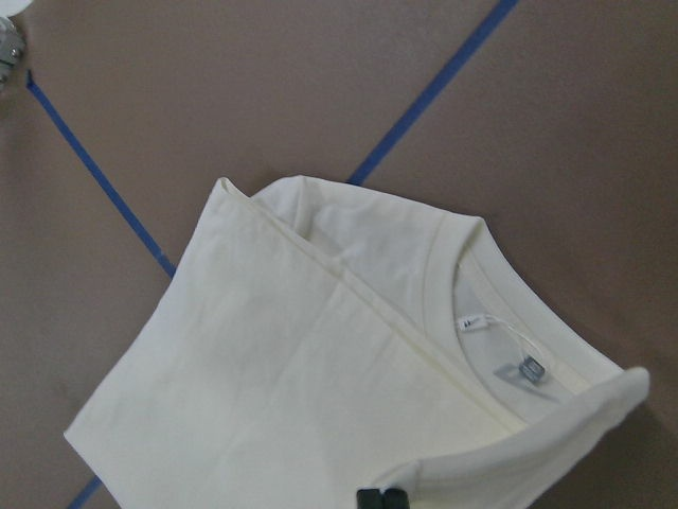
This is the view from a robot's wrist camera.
In the real scene, pixel <17, 423> and pixel <89, 333> are separated by 123 millimetres, point to point.
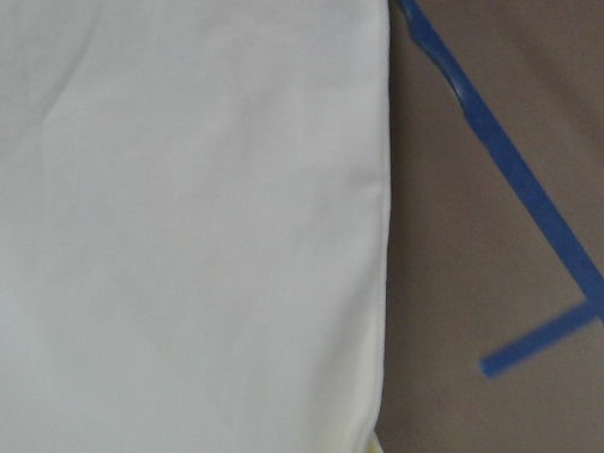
In the real scene, pixel <537, 408> and pixel <76, 131> are separated by 241 millimetres, point to point.
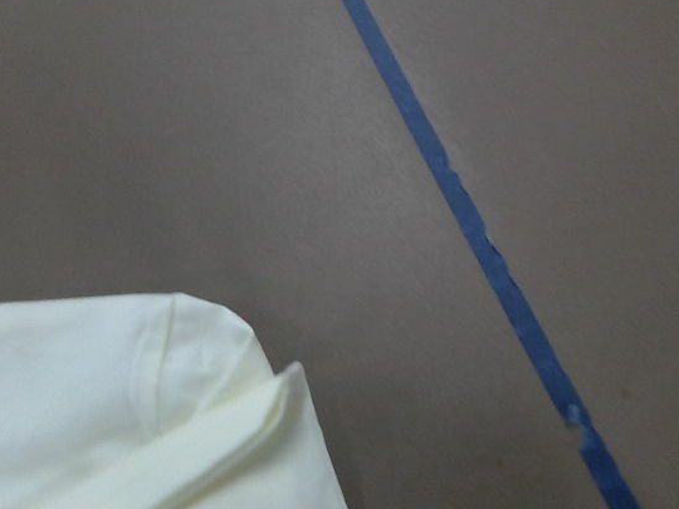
In the real scene, pixel <426, 505> and pixel <648, 37> are separated by 233 millimetres, point to point.
